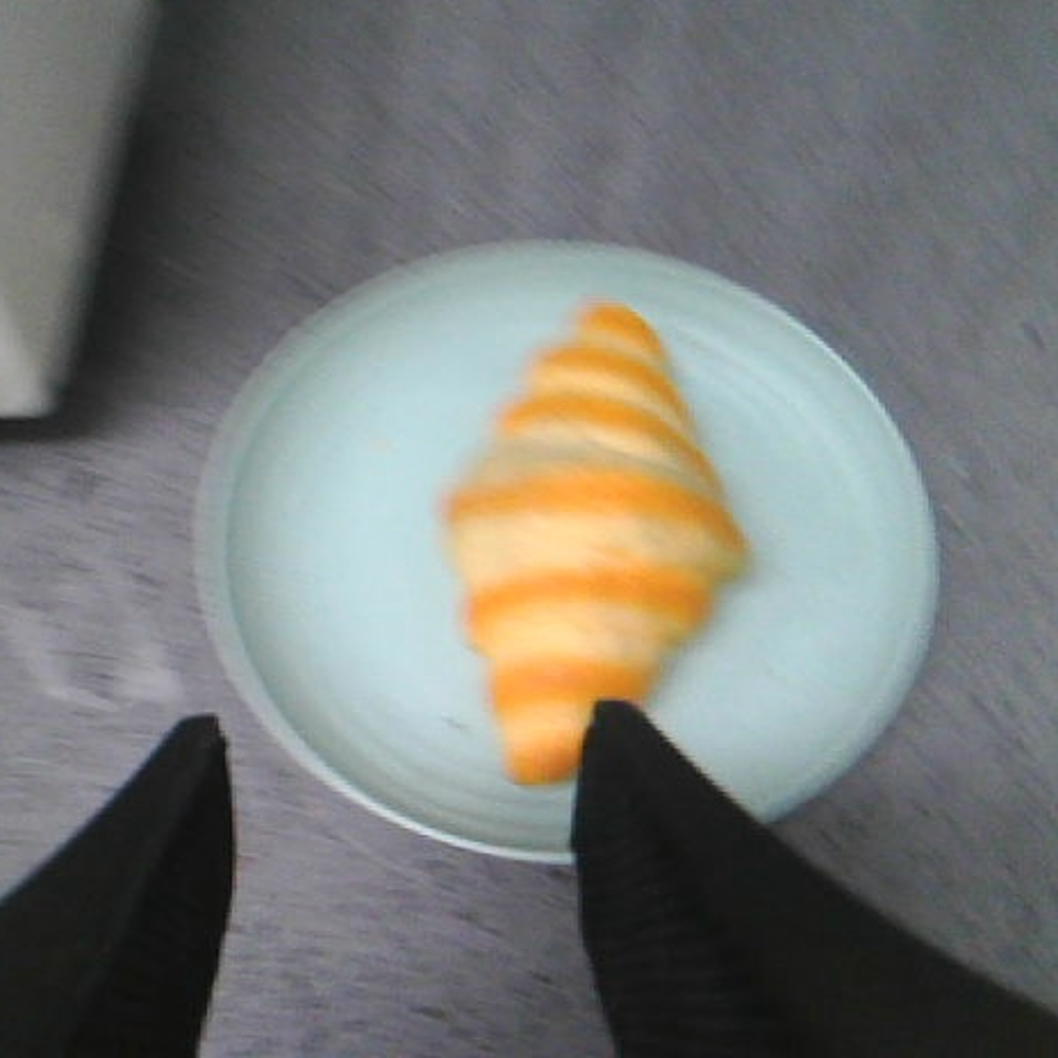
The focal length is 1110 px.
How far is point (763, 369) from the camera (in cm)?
35.8
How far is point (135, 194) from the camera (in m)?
0.43
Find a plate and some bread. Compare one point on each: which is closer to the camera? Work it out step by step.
Plate: pixel (326, 581), depth: about 33.4 cm
Bread: pixel (594, 533), depth: about 29.0 cm
Depths: 29.0 < 33.4
Closer to the camera: bread
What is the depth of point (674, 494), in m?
0.29
